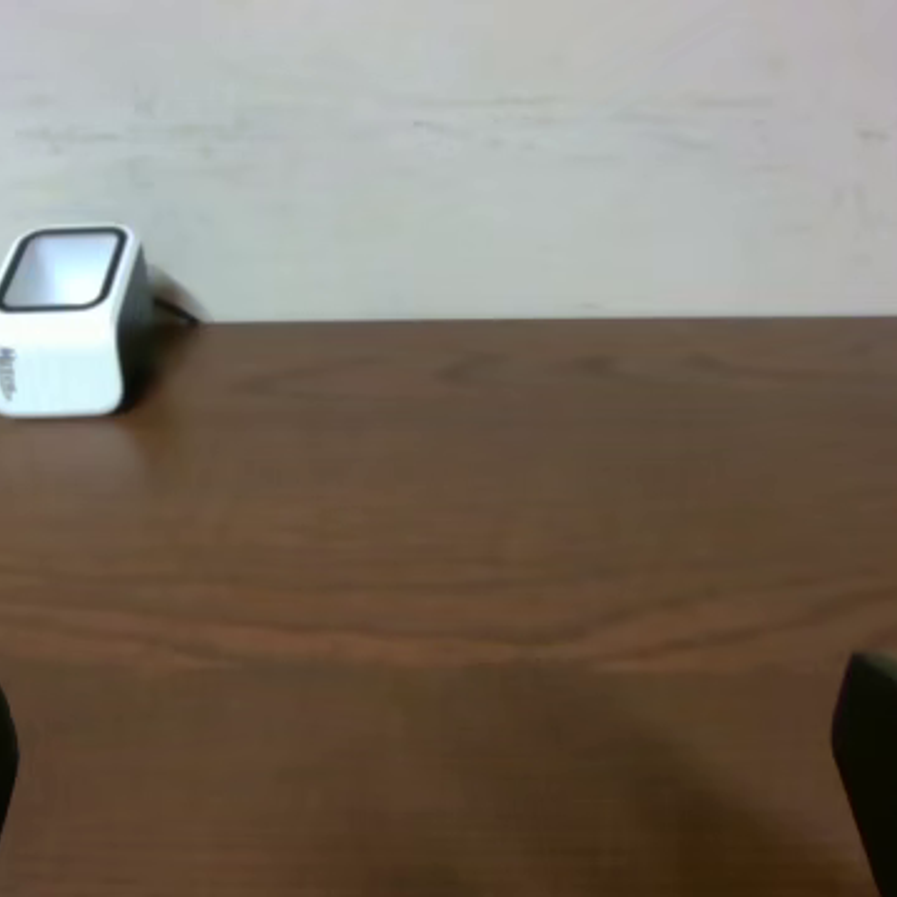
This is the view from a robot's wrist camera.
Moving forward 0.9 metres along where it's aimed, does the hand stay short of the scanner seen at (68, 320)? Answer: Nope
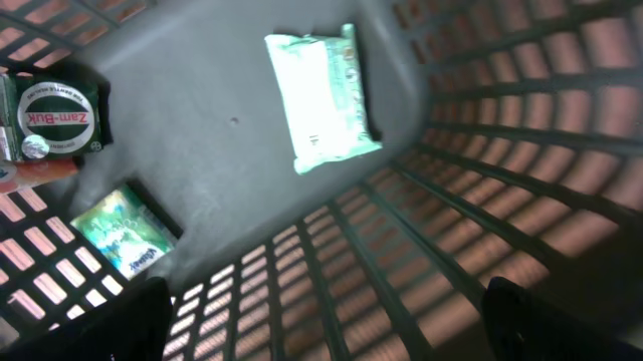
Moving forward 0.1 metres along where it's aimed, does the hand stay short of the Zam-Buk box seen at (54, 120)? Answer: Yep
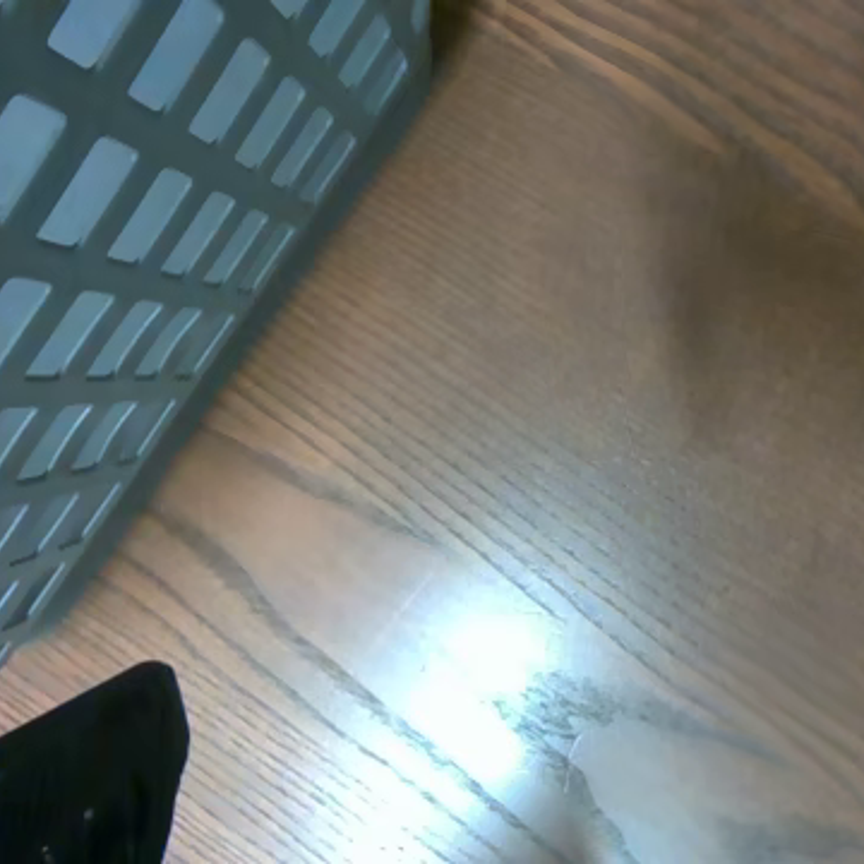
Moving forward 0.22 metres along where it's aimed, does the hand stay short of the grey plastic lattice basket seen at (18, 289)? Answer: Nope
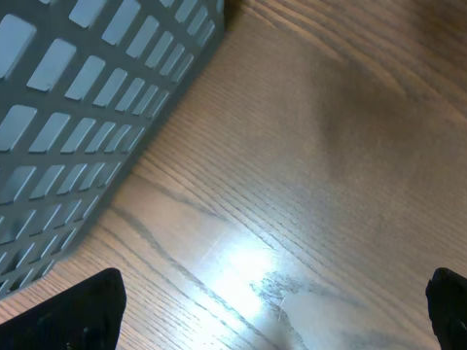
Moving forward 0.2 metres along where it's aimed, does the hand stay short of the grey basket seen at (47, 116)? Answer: Nope
